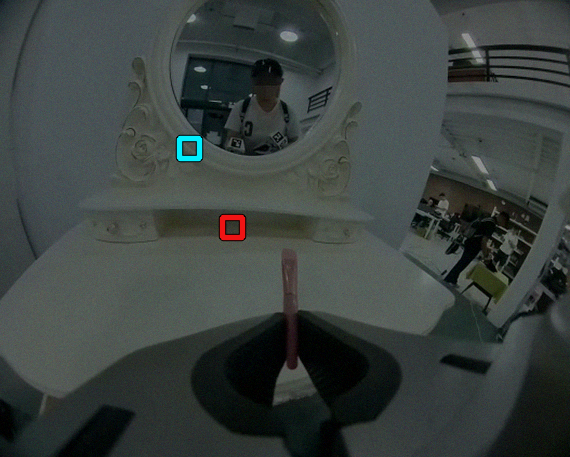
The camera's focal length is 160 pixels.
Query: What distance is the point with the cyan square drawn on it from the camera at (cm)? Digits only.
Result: 33.5
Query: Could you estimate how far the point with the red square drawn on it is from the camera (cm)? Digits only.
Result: 42.8
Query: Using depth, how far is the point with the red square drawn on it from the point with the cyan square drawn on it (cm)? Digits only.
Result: 22.5
